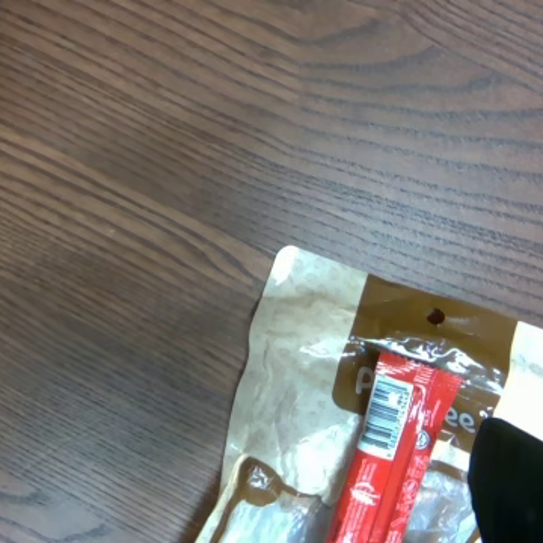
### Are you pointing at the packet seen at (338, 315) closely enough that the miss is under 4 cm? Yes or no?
No.

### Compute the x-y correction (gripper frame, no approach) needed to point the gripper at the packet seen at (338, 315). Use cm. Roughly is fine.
7 cm to the right; 5 cm down.

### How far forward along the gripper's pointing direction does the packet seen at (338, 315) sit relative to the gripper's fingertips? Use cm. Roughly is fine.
Roughly 13 cm.

